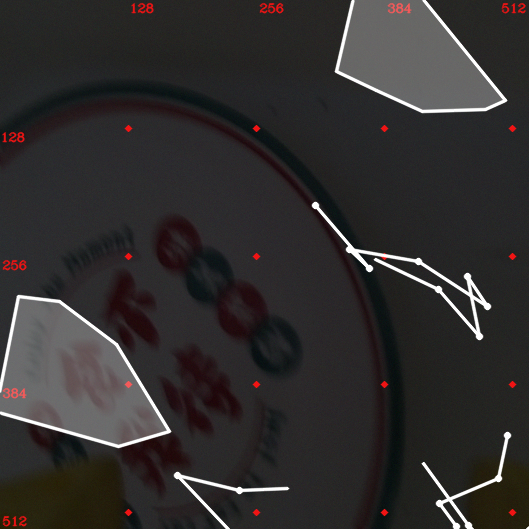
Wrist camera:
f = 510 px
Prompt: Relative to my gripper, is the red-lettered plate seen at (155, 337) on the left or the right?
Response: left

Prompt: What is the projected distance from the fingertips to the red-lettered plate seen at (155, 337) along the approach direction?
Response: approximately 0.068m

